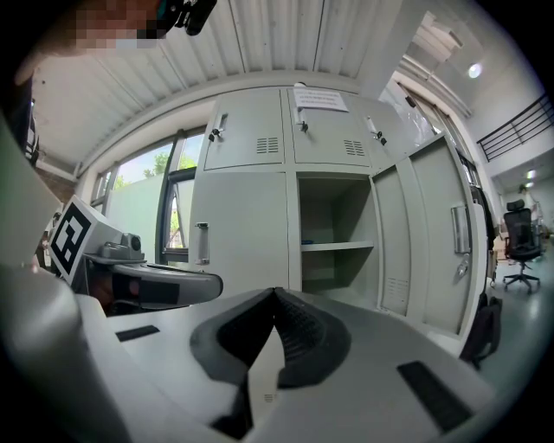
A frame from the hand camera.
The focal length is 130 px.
<question>Tell me which of the spot at pixel <358, 287> and the spot at pixel <251, 176> is more distant from the lens.</question>
<answer>spot at pixel <358, 287></answer>
<question>how far away is the spot at pixel <278, 116> from the camera in this shot
(Unit: cm) Just the number.</question>
<answer>39.8</answer>
<question>I need to know: is the spot at pixel <377, 237> nearer the camera than the spot at pixel <167, 235> is? Reply YES or NO.</question>
<answer>YES</answer>
<question>Work out how far the spot at pixel <263, 271> is from the camera's viewpoint. (Unit: cm) Just the number.</question>
<answer>31.6</answer>
<question>depth from camera for the spot at pixel <220, 229>
(Unit: cm) Just the number.</question>
<answer>32.0</answer>
<question>how far is it the spot at pixel <278, 116> to the spot at pixel <251, 176>
(Unit: cm) Just the number.</question>
<answer>27.0</answer>
<question>Compute the norm of the vector from the spot at pixel <377, 237> to the spot at pixel <358, 287>. (Unit: cm) Just the number.</question>
<answer>22.7</answer>
